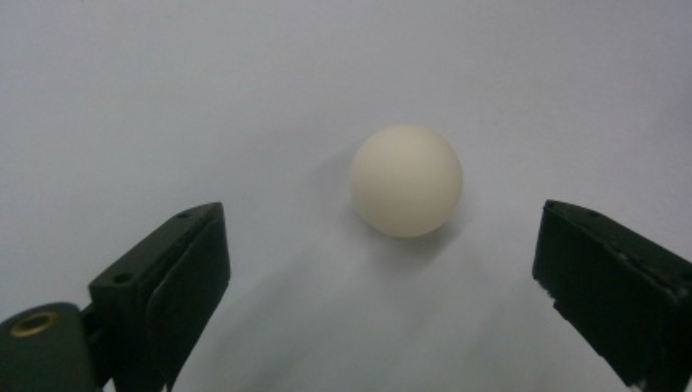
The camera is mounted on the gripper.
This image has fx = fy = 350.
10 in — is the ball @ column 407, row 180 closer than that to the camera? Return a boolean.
true

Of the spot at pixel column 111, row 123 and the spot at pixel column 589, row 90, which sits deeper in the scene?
the spot at pixel column 589, row 90

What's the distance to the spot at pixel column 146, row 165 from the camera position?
5.6 in

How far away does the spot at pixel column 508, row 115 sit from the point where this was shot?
7.0 in

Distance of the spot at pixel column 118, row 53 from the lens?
7.2 in

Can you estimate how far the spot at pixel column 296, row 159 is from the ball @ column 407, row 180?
2.3 in

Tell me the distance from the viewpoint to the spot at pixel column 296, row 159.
5.9 in

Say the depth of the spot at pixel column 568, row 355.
4.5 in

